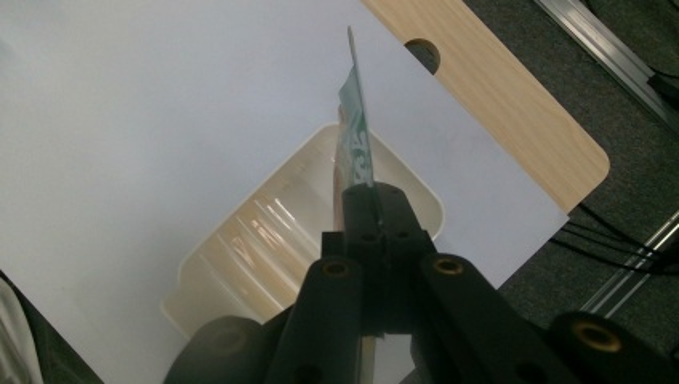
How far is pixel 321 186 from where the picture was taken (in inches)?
14.96

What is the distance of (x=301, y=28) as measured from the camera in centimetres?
38.5

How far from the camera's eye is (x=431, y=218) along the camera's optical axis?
0.323 m

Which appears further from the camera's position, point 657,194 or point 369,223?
point 657,194

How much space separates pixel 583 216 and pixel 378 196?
131.6cm

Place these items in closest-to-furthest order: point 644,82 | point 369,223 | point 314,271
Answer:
point 314,271 → point 369,223 → point 644,82

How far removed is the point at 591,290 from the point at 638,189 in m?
0.370

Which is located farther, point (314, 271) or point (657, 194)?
point (657, 194)

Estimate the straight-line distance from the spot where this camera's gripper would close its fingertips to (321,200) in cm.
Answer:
26.9

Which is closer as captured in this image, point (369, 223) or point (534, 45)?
point (369, 223)

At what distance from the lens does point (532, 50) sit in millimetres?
1144

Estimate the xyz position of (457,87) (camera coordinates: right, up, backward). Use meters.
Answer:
(0.140, 0.124, -0.412)

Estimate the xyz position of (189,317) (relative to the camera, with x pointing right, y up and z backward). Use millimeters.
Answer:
(-140, -118, -325)

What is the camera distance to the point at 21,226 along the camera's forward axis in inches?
15.50

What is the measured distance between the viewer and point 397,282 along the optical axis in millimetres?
85

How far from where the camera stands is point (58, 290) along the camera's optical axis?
0.392 meters

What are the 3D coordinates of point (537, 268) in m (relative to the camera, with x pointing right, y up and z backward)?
(0.665, -0.257, -1.162)

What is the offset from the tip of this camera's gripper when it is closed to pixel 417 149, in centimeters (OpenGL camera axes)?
(7.8, 5.3, -27.4)

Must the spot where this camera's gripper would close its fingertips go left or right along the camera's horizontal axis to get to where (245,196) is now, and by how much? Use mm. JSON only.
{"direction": "left", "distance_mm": 112}

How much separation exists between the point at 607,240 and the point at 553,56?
642 millimetres

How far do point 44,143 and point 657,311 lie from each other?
165.9 centimetres

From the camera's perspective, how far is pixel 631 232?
1158mm

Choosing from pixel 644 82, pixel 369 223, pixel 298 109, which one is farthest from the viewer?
pixel 644 82

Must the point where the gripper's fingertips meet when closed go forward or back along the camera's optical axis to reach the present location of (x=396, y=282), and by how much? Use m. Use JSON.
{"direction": "back", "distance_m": 0.028}

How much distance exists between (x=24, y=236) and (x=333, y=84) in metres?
0.391

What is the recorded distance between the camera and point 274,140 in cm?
38.7

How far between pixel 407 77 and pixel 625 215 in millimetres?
1190
